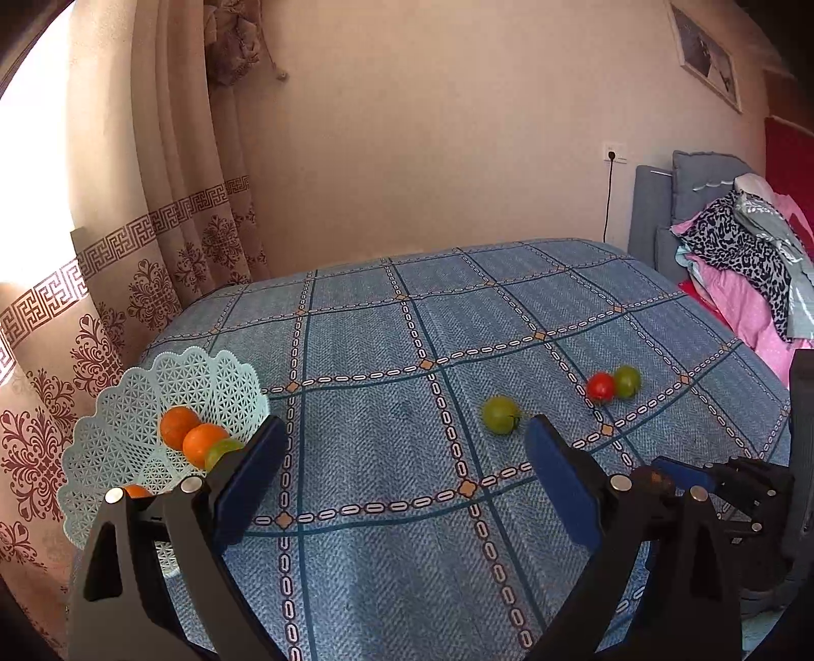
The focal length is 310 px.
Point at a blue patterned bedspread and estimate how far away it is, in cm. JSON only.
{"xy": [405, 531], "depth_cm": 16.5}
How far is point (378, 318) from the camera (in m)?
0.354
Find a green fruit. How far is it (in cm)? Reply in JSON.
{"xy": [501, 414], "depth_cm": 20.9}
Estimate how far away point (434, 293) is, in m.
0.399
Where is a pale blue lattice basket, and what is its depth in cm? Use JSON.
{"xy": [156, 389], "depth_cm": 22.7}
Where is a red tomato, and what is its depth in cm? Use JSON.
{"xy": [600, 389], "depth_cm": 21.9}
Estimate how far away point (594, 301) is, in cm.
34.1
